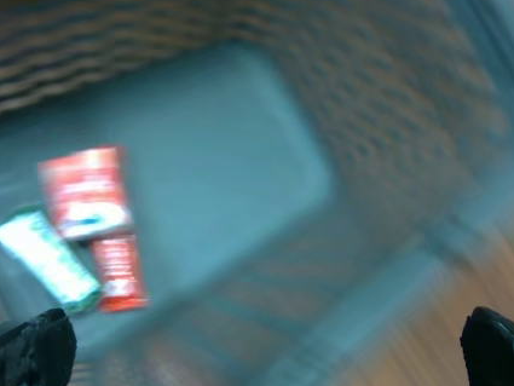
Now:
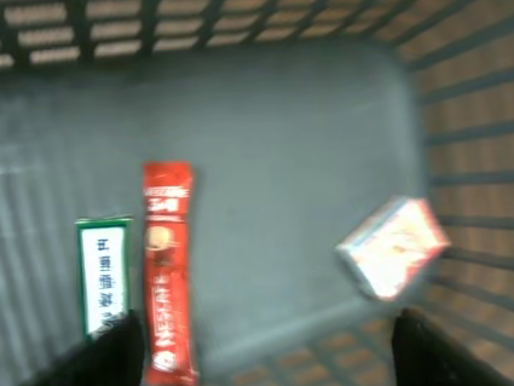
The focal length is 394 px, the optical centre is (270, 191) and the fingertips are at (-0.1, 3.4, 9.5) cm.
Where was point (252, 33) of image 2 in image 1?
[151, 56]
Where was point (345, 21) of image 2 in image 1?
[214, 32]
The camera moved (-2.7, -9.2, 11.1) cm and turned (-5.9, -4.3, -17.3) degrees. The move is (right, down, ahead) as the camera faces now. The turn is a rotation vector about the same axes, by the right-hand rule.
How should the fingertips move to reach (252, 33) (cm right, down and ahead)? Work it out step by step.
Match in image 1: (151, 56)
Lens distortion: small
With the camera's turn undone = (151, 56) rotated by (5.9, 4.3, 17.3) degrees = (230, -14)
Shift in y = -14 - 33 = -47 px
Pixels from centre = -14 - 191 = -205 px
Depth = (focal length · move down - pixels from centre · move ahead) / shift = (394 · (-9.2) - (-205) · 11.1) / (-47) = (-3624.8 - (-2275.5)) / (-47) = -1349.3 / (-47) = 28.7 cm
Right of the camera = (x - centre x) · depth / focal length = (252 - 270) · 28.7 / 394 = -1.3 cm
Down from the camera = (y - centre y) · depth / focal length = (33 - 191) · 28.7 / 394 = -11.5 cm
Offset = (right, down, depth) - fingertips = (-1.3, -11.5, 28.7) - (-0.1, 3.4, 9.5) = (-1.2, -14.9, 19.2) cm
Is that point where the fingertips would close? no
